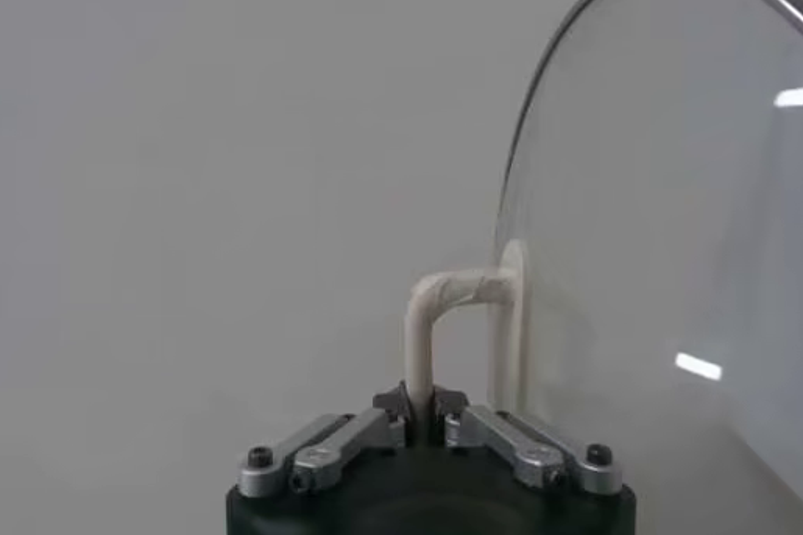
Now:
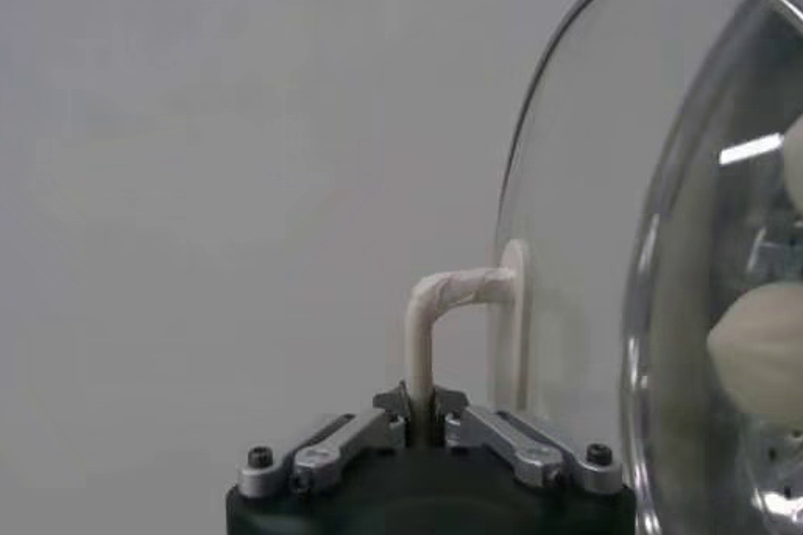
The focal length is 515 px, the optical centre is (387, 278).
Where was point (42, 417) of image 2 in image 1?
[59, 78]
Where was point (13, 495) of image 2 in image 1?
[52, 158]
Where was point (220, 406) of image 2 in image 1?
[224, 37]
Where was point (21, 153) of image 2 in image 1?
out of view
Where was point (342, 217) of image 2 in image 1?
out of view
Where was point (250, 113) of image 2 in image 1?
out of view
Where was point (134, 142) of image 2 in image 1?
out of view
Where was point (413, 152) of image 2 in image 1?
out of view
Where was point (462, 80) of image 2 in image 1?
out of view
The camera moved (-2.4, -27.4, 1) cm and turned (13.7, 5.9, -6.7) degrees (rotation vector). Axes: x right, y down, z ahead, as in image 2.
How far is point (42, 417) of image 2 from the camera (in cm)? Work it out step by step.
In image 1: (59, 78)
Lens distortion: small
With the camera's turn undone = (59, 78) rotated by (-13.7, -5.9, 6.7) degrees = (26, 162)
Parallax in y = 162 - 417 = -255 px
Pixels from centre = 162 - 278 = -116 px
Depth = (focal length · move down - pixels from centre · move ahead) / parallax = (515 · (-27.4) - (-116) · 1) / (-255) = (-14111 - (-116)) / (-255) = -13995 / (-255) = 54.9 cm
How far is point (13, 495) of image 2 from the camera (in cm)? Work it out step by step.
In image 1: (52, 158)
Lens distortion: small
With the camera's turn undone = (52, 158) rotated by (-13.7, -5.9, 6.7) degrees = (-4, 236)
Parallax in y = 236 - 495 = -259 px
Pixels from centre = 236 - 278 = -42 px
Depth = (focal length · move down - pixels from centre · move ahead) / parallax = (515 · (-27.4) - (-42) · 1) / (-259) = (-14111 - (-42)) / (-259) = -14069 / (-259) = 54.3 cm
